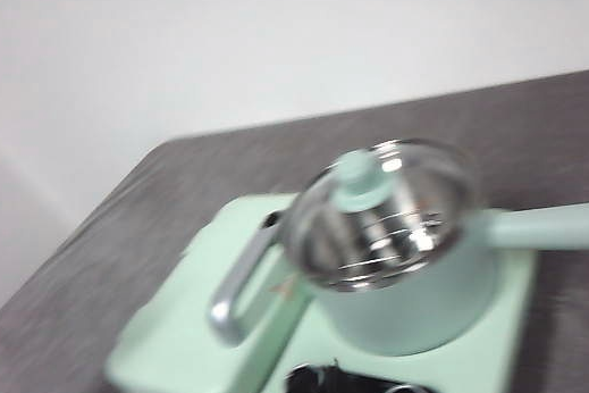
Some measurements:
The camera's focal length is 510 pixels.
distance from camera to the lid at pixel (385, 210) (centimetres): 36.8
